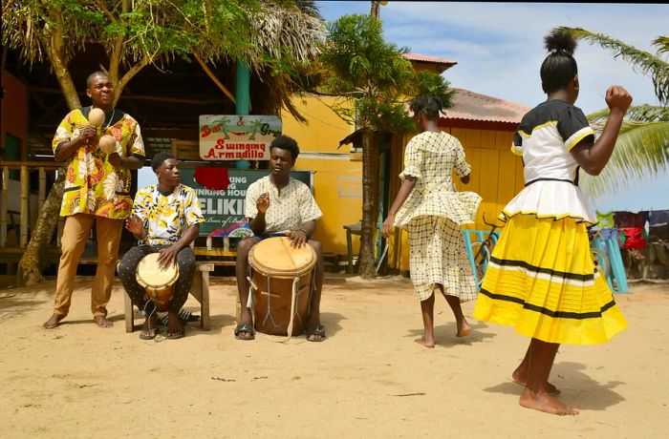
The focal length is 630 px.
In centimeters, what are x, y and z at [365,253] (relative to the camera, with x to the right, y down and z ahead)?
(47, 51, 962)

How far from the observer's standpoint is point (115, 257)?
4.79m

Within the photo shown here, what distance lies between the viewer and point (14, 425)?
2.63m

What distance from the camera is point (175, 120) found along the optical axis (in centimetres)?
1300

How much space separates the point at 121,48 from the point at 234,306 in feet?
10.4

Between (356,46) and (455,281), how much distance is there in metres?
5.14

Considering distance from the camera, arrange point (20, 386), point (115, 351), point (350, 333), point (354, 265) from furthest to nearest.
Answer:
point (354, 265) → point (350, 333) → point (115, 351) → point (20, 386)

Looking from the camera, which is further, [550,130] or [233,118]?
[233,118]

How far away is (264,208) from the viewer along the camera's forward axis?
439 centimetres

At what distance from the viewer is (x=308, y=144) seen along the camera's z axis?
16.6m

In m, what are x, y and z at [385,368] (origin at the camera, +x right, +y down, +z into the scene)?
(0.30, 0.87, 3.67)

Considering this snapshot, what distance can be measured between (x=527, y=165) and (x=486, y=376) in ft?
4.13

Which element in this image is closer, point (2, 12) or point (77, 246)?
point (77, 246)

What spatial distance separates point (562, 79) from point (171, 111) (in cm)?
1071

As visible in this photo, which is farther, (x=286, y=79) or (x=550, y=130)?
(x=286, y=79)

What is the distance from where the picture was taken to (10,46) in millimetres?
7449

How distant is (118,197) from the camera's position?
466cm

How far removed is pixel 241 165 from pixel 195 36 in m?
2.71

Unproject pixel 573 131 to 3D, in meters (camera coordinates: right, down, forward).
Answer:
(1.04, -0.38, 2.74)

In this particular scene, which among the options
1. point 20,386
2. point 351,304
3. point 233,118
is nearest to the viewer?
point 20,386

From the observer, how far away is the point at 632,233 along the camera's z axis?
35.8 ft

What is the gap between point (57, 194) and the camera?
7.14 metres

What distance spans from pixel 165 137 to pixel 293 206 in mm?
10146
